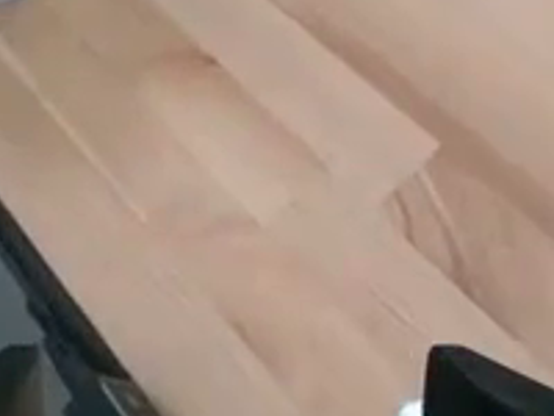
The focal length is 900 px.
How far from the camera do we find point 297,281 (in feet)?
1.494

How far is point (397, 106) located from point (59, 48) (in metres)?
0.222

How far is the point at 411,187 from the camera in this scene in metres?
0.457

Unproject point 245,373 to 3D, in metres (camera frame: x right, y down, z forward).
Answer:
(-0.018, 0.081, 0.445)

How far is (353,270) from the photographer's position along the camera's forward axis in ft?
1.473

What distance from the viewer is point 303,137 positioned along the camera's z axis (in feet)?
1.593

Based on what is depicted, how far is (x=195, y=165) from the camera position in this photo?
498mm

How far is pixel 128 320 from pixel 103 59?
169 millimetres

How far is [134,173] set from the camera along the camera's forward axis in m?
0.509

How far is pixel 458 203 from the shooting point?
44.7 centimetres

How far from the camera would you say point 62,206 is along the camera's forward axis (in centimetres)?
51.5

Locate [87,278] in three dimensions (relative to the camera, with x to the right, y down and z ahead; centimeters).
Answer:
(-10.7, 3.9, 49.2)

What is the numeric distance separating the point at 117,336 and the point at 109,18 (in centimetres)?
20.6

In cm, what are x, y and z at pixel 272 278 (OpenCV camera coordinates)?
(-0.4, 3.6, 46.0)

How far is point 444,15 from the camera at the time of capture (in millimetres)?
487
